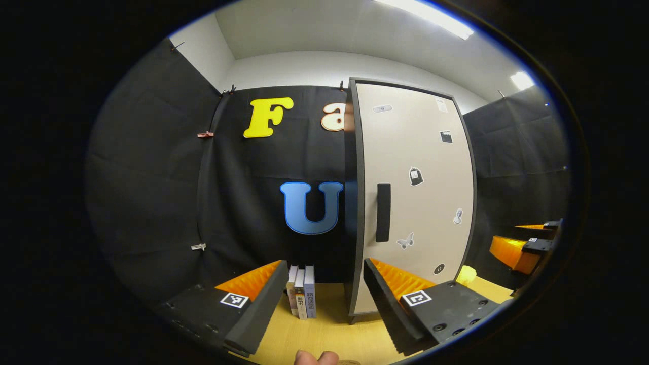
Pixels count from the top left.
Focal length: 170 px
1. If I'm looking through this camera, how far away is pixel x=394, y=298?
6.9 centimeters, roughly.
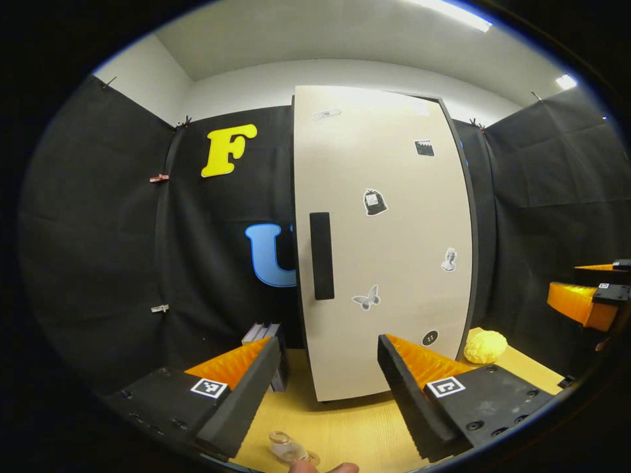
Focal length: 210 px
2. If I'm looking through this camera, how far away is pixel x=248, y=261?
87.4 centimeters, roughly.
